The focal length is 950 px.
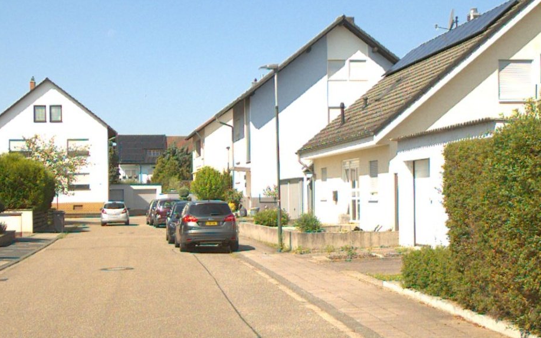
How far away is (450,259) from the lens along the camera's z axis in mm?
12586

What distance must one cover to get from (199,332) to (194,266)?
1088cm

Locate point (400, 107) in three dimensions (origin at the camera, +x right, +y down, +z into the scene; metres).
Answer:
(3.98, -1.78, 29.34)

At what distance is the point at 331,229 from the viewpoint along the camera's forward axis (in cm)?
3158

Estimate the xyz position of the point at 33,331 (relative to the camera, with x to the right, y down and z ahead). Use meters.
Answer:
(-2.82, 1.84, 11.19)

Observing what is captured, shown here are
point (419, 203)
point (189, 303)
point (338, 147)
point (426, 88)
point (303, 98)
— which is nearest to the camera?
point (189, 303)

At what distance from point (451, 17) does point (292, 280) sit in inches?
941

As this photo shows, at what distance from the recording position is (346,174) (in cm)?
3598

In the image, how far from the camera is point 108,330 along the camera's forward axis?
11.2 meters

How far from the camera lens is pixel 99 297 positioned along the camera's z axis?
48.9 ft

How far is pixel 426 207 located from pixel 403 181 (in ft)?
4.09

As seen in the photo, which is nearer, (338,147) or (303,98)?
(338,147)

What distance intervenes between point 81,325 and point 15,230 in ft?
88.2

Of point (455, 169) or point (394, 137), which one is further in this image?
point (394, 137)

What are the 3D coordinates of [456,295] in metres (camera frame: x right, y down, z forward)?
(2.44, 1.58, 12.56)

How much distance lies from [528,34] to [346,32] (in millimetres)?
27340

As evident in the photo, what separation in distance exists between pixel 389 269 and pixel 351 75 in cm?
3871

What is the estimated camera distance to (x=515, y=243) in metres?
9.63

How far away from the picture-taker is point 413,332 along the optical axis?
35.1ft

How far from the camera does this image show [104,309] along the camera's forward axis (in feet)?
43.5

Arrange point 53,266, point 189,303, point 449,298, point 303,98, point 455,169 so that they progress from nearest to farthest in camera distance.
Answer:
1. point 455,169
2. point 449,298
3. point 189,303
4. point 53,266
5. point 303,98

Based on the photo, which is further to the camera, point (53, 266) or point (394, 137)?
point (394, 137)

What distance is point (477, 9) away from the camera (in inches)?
1451
